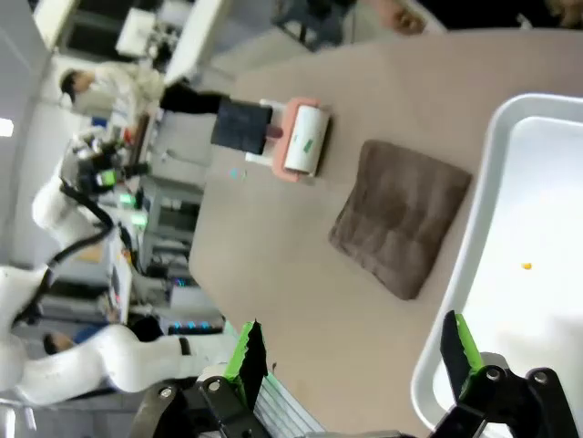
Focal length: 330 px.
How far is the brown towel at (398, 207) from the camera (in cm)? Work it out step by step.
Physical span ≈ 15.4 cm
Opposite edges: (372, 273), (420, 154)
Span in pixels = √((420 − 372)² + (273 − 154)²) = 128 px
Distance from the camera = focal length × physical span / span in pixels = 330 × 15.4 / 128 = 39.7 cm
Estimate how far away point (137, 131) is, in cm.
187.7
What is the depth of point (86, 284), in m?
4.684
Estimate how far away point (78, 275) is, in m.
4.603
